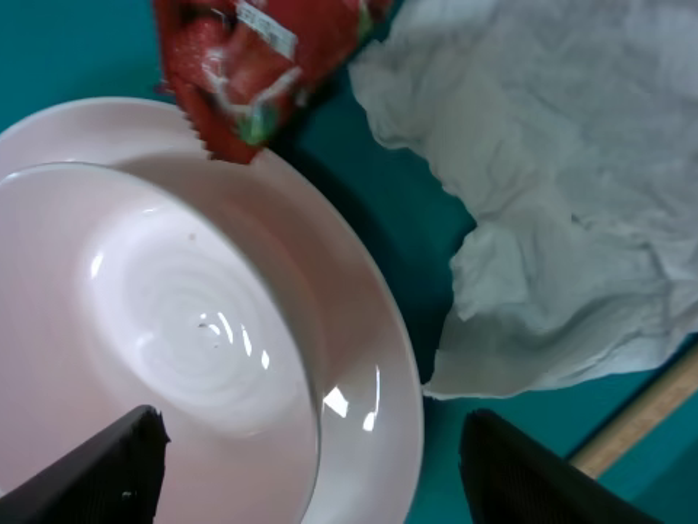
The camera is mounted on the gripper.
closer to viewer the spot at (231, 130) vs the spot at (131, 415): spot at (131, 415)
the spot at (101, 402) camera range (cm): 16.7
range to the spot at (236, 307) (cm): 15.0
the spot at (612, 483) depth (cm): 14.2
depth to the spot at (639, 384) (cm): 13.2
